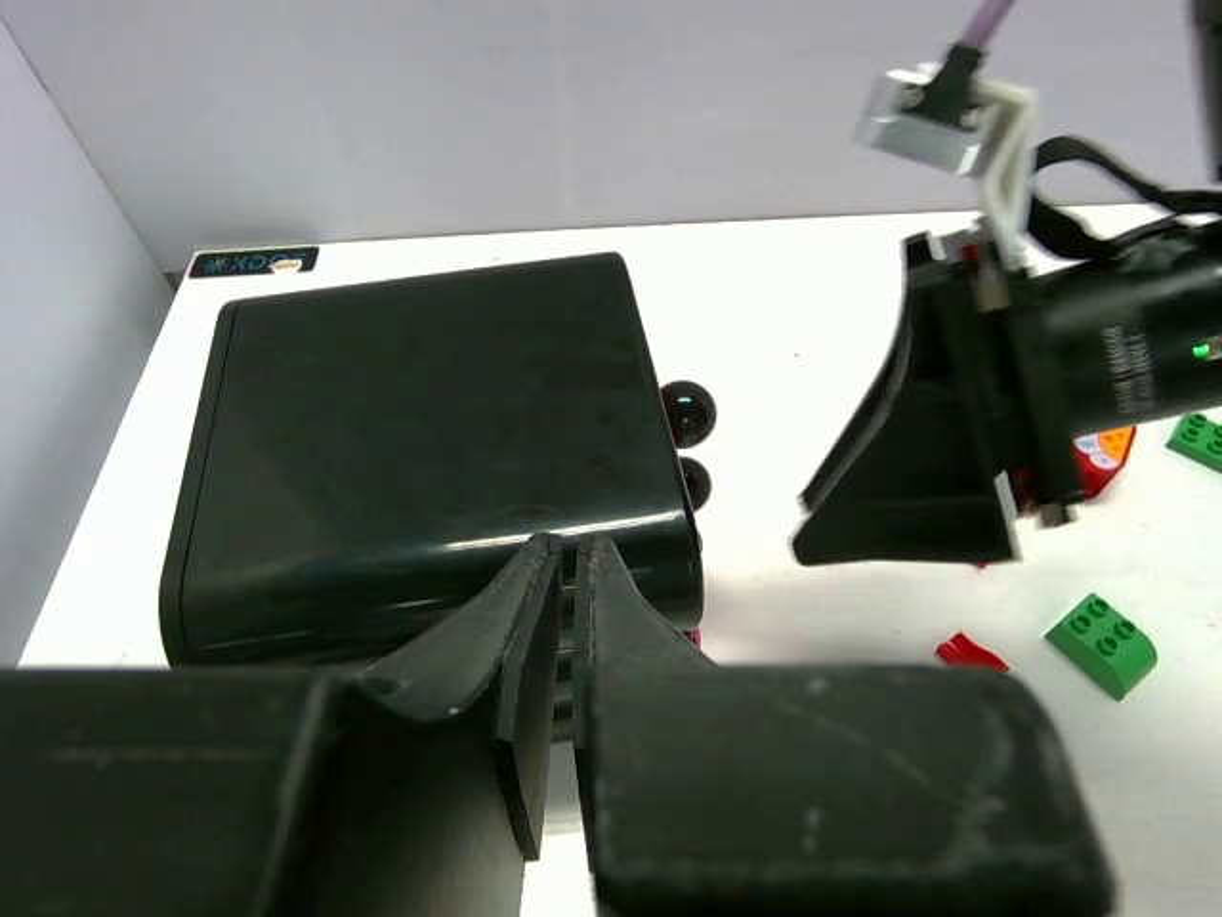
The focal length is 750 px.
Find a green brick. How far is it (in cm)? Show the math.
Pixel: (1100, 640)
Endpoints: (1083, 669), (1126, 621)
Size in the image = sqrt((1126 - 1083)**2 + (669 - 621)**2) = 64 px
Physical size ~ 3.6 cm
Depth = focal length * physical size / size in the image = 750 * 3.6 / 64 = 42.2 cm
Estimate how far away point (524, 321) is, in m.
0.328
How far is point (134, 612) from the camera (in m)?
0.456
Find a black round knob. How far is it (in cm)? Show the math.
Pixel: (690, 402)
Endpoints: (683, 381), (699, 442)
Size in the image = sqrt((699 - 683)**2 + (442 - 381)**2) = 63 px
Physical size ~ 2.8 cm
Depth = focal length * physical size / size in the image = 750 * 2.8 / 63 = 33.3 cm
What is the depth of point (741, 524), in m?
0.480
